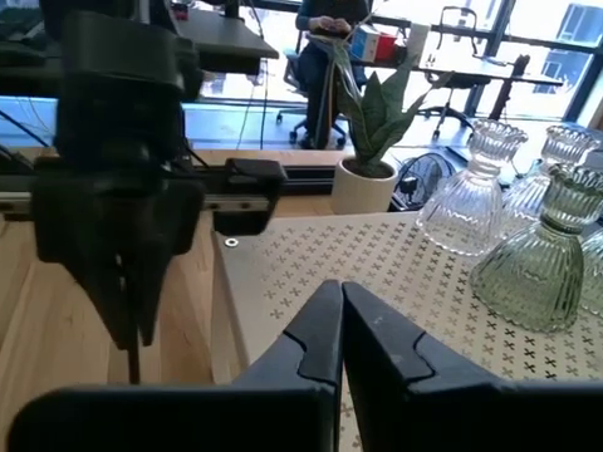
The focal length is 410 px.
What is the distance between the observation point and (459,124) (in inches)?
157.96

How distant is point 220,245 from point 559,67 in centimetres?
540.2

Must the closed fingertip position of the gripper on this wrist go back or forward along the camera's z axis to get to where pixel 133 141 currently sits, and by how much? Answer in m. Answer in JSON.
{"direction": "forward", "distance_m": 0.092}

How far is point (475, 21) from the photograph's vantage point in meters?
3.836

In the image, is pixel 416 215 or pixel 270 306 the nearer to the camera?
pixel 270 306

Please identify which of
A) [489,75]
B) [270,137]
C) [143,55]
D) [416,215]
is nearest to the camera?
[143,55]

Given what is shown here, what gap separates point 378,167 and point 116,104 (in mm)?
487

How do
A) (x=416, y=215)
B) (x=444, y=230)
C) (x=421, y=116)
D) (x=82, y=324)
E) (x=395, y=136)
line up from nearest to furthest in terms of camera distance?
(x=444, y=230) < (x=416, y=215) < (x=82, y=324) < (x=395, y=136) < (x=421, y=116)

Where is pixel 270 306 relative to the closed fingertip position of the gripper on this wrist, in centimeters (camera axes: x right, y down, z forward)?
(-3.0, 2.8, 12.6)

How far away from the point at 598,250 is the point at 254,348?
0.791ft

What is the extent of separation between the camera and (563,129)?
0.319 metres

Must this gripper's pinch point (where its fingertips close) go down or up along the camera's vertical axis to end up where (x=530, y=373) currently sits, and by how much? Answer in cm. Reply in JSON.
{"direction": "down", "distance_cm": 6.2}

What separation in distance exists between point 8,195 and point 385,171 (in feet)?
1.721

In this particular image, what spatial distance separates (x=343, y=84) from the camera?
570 mm

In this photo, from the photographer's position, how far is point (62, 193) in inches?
7.10

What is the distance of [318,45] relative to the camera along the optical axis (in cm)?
245.7

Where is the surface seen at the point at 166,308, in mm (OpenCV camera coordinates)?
(-141, 86, 426)

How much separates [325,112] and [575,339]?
2.477 meters

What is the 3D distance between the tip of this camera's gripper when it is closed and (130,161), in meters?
0.139

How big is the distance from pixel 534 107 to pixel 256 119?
11.143 ft

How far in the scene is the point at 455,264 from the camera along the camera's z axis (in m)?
0.301

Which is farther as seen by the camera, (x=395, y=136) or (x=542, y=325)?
(x=395, y=136)

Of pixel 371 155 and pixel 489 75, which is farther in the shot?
pixel 489 75

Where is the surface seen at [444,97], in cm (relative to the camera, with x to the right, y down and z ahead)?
(140.3, -126.5, 396.5)

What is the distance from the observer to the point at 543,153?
0.324m

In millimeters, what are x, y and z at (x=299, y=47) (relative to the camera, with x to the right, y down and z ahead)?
(-13, -1323, 2996)

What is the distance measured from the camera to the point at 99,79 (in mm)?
174
